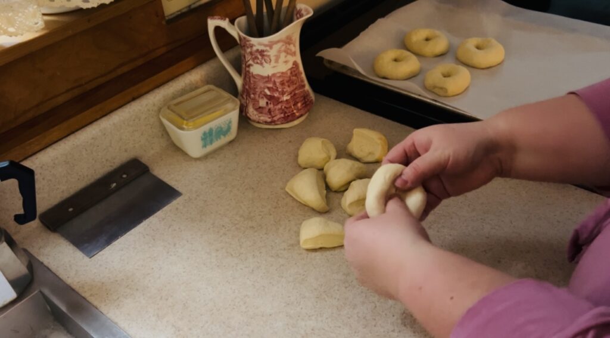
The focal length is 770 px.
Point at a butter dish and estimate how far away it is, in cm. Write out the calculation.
Pixel: (202, 120)
Edge pixels: (167, 130), (238, 109)
Apparent size = sqrt((238 - 167)^2 + (130 - 109)^2) = 74 px
Actual size ≈ 9.9 cm
Distance = focal length * actual size / apparent size = 770 * 9.9 / 74 = 103.0 cm
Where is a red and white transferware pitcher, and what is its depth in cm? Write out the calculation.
Pixel: (268, 72)
Edge pixels: (244, 16), (289, 126)
Apparent size = sqrt((289 - 244)^2 + (126 - 16)^2) = 119 px
Actual size ≈ 16.1 cm
Distance = focal length * actual size / apparent size = 770 * 16.1 / 119 = 104.2 cm
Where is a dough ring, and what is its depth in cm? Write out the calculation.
Pixel: (388, 189)
Edge pixels: (369, 185), (425, 202)
Apparent size = sqrt((425 - 369)^2 + (202 - 185)^2) = 59 px
Actual size ≈ 6.3 cm
Distance = focal length * actual size / apparent size = 770 * 6.3 / 59 = 82.2 cm
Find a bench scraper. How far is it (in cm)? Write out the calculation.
Pixel: (109, 207)
Edge pixels: (52, 230), (163, 182)
Apparent size = sqrt((163 - 52)^2 + (230 - 182)^2) = 121 px
Actual size ≈ 15.2 cm
Distance = focal length * actual size / apparent size = 770 * 15.2 / 121 = 96.7 cm
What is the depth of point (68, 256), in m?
0.91
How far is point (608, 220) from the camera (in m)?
0.78
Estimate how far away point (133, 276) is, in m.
0.88
